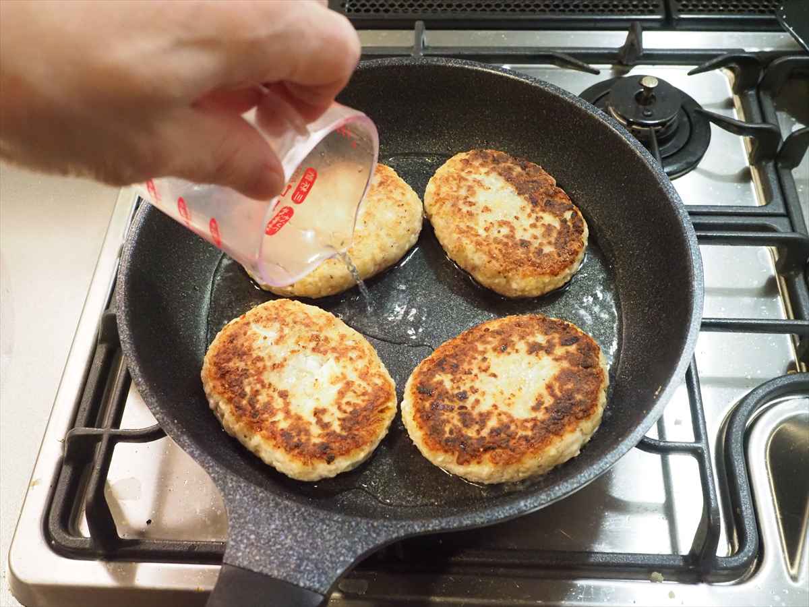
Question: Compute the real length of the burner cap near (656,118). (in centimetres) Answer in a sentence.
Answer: It comes to about 6.7cm.

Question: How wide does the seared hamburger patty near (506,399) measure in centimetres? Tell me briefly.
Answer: About 9.1cm, judging by the image.

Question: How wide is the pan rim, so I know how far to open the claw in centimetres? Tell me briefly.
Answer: About 21.9cm.

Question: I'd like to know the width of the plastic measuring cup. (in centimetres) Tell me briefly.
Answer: 7.4cm, roughly.

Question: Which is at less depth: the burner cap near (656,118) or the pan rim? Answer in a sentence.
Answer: The pan rim is nearer.

